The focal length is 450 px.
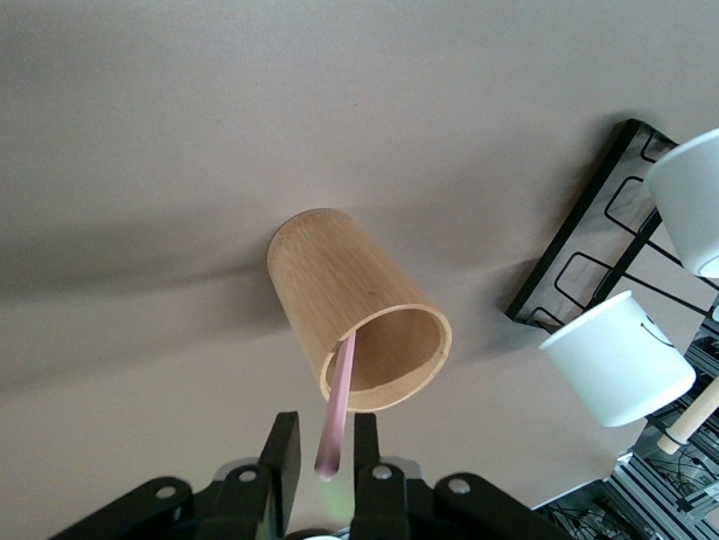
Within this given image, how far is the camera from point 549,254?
0.459 m

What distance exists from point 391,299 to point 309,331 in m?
0.051

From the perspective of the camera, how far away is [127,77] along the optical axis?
24.3 centimetres

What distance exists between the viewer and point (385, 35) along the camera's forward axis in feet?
0.940

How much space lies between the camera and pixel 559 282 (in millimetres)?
480

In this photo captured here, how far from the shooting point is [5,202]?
0.250m

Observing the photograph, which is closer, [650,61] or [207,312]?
[207,312]

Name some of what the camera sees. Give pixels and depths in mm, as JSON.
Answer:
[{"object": "bamboo holder", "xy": [355, 310], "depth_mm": 236}, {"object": "chopstick", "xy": [341, 380], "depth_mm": 195}]

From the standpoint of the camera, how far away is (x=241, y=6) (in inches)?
9.72

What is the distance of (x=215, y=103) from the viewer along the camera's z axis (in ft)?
0.877

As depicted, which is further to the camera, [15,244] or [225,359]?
[225,359]

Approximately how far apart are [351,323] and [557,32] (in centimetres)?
27.5

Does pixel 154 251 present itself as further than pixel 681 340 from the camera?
No

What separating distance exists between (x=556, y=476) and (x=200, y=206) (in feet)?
2.575

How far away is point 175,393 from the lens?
0.367 meters

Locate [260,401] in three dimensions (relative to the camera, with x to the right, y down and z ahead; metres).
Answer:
(-0.090, 0.120, 0.410)

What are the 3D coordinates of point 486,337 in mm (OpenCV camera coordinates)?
(139, 74, 497)

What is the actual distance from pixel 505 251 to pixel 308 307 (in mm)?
248
